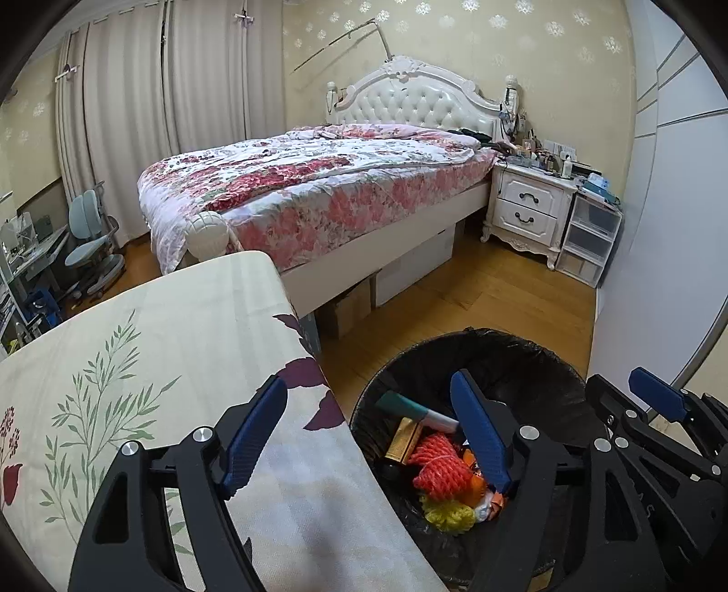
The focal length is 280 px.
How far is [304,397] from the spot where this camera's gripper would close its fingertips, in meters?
0.067

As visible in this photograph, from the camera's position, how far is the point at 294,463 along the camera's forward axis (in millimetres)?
140

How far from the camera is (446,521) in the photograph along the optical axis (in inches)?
8.08

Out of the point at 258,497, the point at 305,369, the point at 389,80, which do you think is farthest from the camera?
the point at 389,80

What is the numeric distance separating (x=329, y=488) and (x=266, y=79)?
3.416 m

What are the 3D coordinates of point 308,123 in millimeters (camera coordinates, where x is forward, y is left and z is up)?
(2684, 657, 2113)

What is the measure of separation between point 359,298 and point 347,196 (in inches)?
17.15

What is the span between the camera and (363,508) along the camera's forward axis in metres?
0.122

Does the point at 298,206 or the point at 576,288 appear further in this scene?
the point at 576,288

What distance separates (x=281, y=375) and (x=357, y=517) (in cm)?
11.1

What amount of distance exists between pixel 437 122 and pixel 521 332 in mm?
1688

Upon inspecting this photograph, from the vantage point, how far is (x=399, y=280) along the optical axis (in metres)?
1.241

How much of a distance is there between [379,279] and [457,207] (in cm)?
60.2

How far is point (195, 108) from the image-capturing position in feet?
5.901

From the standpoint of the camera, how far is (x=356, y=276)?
0.935 meters

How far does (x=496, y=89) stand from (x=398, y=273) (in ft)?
5.341

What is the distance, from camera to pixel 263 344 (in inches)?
8.41

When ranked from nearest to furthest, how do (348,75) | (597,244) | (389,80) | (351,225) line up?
(351,225), (597,244), (389,80), (348,75)

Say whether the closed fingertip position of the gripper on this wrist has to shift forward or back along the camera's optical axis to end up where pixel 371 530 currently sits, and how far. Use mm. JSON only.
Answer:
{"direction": "back", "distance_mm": 18}

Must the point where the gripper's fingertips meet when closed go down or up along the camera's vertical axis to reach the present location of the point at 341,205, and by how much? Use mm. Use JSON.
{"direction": "up", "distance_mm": 313}

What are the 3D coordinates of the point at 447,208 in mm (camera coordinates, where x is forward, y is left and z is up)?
(1224, -386, 461)

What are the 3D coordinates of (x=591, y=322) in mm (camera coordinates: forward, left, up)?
(1092, -1163, -82)

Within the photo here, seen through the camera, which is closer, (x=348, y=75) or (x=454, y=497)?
(x=454, y=497)

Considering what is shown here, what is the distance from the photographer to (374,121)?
2114 millimetres

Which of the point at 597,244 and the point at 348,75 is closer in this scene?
the point at 597,244

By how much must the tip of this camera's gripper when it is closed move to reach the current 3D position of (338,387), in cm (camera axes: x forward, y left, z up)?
(77.7, 9.1, -23.8)

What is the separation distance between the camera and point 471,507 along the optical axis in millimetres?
219
